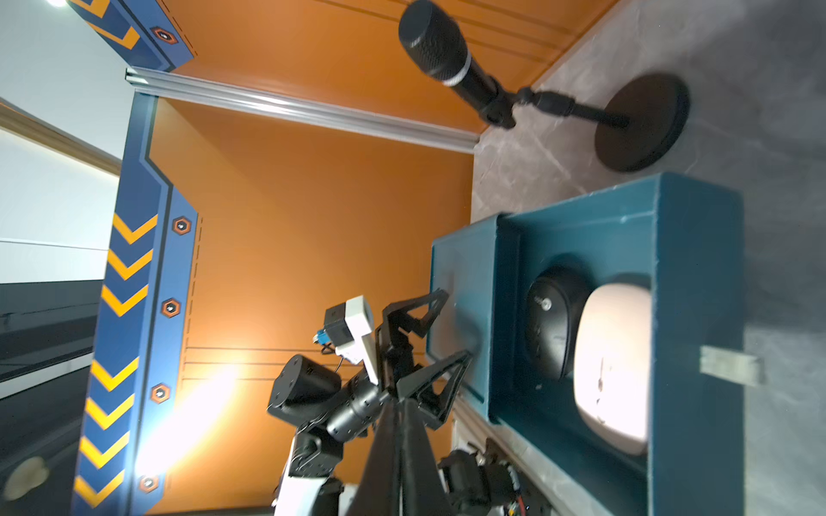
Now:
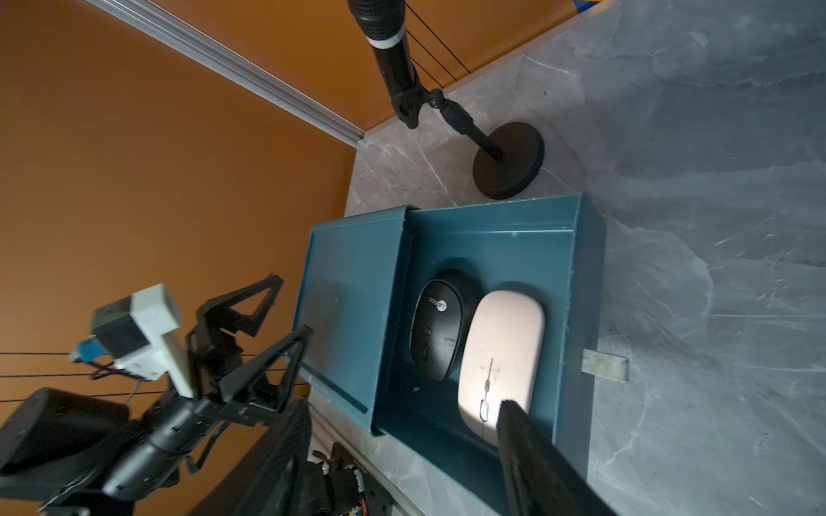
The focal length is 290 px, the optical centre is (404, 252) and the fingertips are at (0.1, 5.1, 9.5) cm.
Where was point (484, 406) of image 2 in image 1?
[600, 406]
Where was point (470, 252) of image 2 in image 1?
[578, 245]
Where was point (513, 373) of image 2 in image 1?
[627, 371]
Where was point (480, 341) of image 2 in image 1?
[589, 338]
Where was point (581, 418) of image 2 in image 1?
[718, 426]
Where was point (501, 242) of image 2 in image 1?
[610, 231]
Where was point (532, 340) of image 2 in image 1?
[647, 336]
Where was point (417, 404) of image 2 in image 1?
[541, 403]
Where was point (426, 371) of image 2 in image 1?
[542, 369]
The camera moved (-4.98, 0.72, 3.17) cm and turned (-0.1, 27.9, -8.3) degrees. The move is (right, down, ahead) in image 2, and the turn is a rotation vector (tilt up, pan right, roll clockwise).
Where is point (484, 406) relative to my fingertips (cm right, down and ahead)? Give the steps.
Match in image 1: (600, 406)
Lens distortion: small
Without the rotation = (600, 406) rotated by (0.1, -27.9, 8.3) degrees = (416, 395)
Parallax in x = 416 − 484 = -68 px
Pixels from centre = 416 − 404 = 12 px
Depth = (focal length × move right − pixels from centre × move ahead) ÷ parallax = (290 × (-4.98) − 12 × 3.17) ÷ (-68) = (-1444.2 − 38.04) ÷ (-68) = -1482.24 ÷ (-68) = 21.8 cm
Right of the camera ≈ 6.0 cm
Down from the camera ≈ 10.8 cm
Offset = (right, down, depth) − fingertips = (6.0, 10.8, 21.8) − (0.1, 5.1, 9.5) = (5.9, 5.7, 12.3) cm
Between the fingers? no
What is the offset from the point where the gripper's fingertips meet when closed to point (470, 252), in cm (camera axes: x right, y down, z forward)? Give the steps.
Match in image 1: (578, 245)
Lens distortion: small
Without the rotation = (578, 245) rotated by (0.1, -27.9, 8.3) degrees = (419, 258)
Parallax in x = 419 − 470 = -51 px
Pixels from centre = 419 − 404 = 15 px
Depth = (focal length × move right − pixels from centre × move ahead) ÷ parallax = (290 × (-4.98) − 15 × 3.17) ÷ (-51) = (-1444.2 − 47.55) ÷ (-51) = -1491.75 ÷ (-51) = 29.2 cm
Right of the camera = (x − centre x) × depth ÷ focal length = (470 − 404) × 29.2 ÷ 290 = 6.6 cm
Down from the camera = (y − centre y) × depth ÷ focal length = (252 − 252) × 29.2 ÷ 290 = 0.0 cm
Offset = (right, down, depth) − fingertips = (6.6, 0.0, 29.2) − (0.1, 5.1, 9.5) = (6.5, -5.1, 19.7) cm
Between the fingers? no
